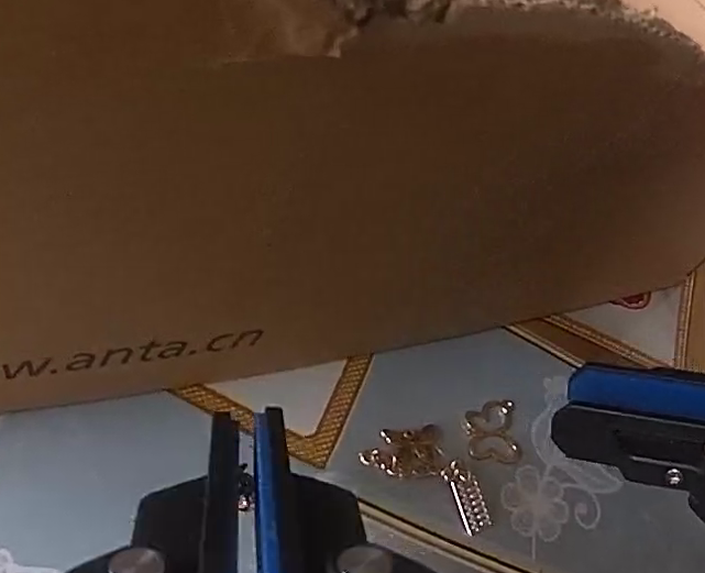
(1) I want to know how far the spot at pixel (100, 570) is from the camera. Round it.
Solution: 3 in
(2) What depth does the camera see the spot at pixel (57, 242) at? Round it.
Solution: 4 in
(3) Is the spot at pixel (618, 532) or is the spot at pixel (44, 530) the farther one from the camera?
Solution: The spot at pixel (618, 532)
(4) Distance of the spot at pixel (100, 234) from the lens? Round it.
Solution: 4 in
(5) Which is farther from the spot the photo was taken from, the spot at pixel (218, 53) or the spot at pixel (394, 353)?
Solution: The spot at pixel (394, 353)
